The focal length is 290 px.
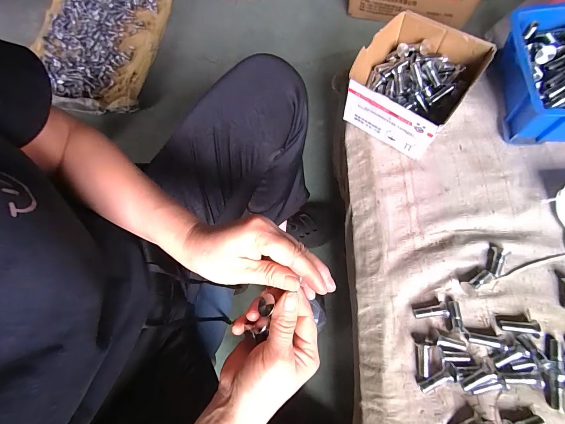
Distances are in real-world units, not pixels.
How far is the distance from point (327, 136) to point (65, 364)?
74.3 centimetres

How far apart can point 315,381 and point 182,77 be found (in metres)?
0.967

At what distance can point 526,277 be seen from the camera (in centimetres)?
34.6

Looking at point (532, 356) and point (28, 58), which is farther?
point (532, 356)

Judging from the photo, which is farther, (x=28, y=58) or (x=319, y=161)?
(x=319, y=161)

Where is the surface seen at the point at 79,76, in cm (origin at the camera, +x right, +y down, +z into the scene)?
(-70.0, -46.6, 98.1)

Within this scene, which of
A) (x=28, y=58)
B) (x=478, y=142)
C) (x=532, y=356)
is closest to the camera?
(x=28, y=58)

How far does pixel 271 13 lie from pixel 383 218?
955mm

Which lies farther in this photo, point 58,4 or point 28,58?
point 58,4

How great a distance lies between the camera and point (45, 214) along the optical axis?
0.613 feet

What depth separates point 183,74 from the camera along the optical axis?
950 mm

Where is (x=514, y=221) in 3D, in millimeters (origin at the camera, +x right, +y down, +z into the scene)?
(302, 12, 371)

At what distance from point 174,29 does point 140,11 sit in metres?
0.191

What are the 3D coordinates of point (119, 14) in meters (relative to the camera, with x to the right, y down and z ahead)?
(-0.621, -0.753, 1.080)

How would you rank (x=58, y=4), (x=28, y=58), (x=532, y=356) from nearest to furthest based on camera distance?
(x=28, y=58) → (x=532, y=356) → (x=58, y=4)

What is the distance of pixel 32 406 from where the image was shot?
172 millimetres

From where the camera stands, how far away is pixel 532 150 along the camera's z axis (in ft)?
1.298

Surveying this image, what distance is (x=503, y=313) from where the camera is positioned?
1.105ft

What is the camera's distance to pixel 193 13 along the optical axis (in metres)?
1.071

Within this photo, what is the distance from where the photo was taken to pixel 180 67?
957 mm

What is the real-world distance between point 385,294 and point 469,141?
0.261m

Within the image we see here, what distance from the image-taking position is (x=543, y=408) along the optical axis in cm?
30.3
